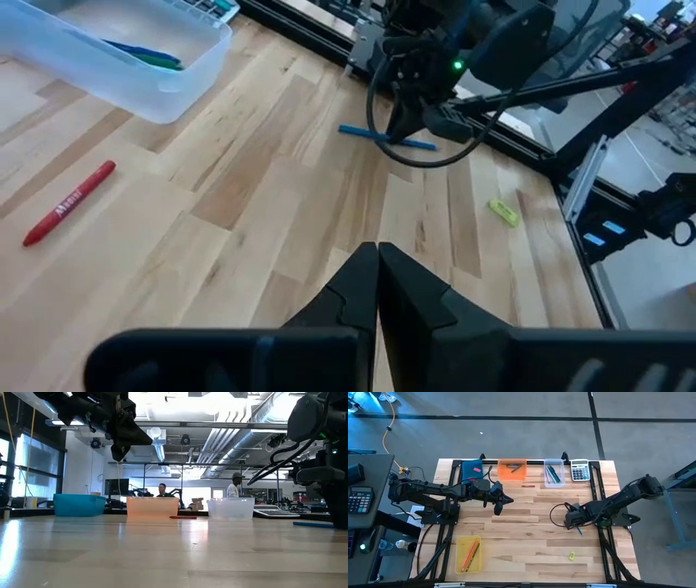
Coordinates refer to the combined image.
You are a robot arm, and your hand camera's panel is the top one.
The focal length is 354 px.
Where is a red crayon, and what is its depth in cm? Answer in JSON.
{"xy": [68, 203], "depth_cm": 24.8}
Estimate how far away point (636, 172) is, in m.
3.244
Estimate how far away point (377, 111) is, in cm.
52.9
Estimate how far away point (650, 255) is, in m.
2.513
